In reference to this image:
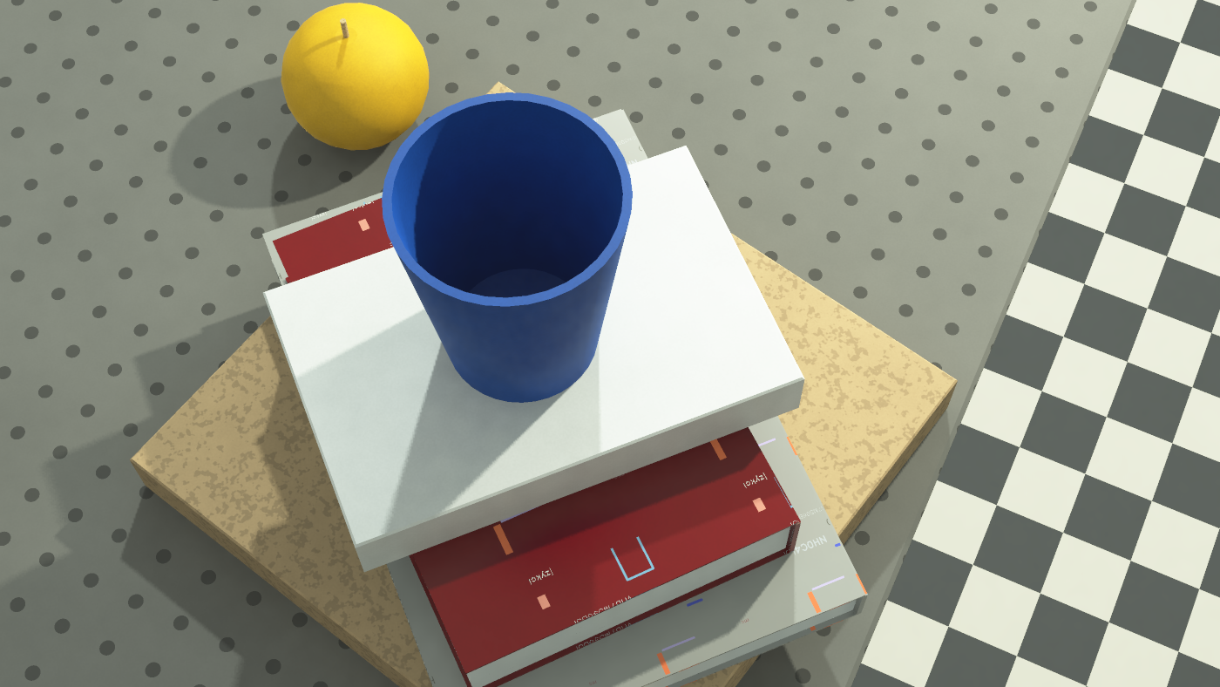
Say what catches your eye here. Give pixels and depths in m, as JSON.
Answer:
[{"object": "cup", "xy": [511, 234], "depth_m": 0.619}]

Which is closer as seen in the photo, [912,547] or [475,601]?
[475,601]

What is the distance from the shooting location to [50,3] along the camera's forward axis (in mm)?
825

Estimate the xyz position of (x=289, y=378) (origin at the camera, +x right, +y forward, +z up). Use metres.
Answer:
(-0.127, 0.705, -0.014)

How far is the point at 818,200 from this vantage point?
2.537 ft

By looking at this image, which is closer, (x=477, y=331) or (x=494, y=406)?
(x=477, y=331)

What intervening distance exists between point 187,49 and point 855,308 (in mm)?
325

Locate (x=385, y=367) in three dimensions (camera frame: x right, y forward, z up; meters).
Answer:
(-0.078, 0.622, -0.008)

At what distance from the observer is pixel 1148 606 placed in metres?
1.426

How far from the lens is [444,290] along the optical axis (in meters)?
0.532

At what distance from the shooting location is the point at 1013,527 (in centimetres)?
145.7

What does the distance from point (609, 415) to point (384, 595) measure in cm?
12.0

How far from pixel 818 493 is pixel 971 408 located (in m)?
0.855

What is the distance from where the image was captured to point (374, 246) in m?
0.673

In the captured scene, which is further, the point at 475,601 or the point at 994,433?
the point at 994,433

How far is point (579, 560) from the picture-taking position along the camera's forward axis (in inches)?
24.25

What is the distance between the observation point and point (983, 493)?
4.827 feet

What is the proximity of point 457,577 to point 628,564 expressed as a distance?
5.9 cm
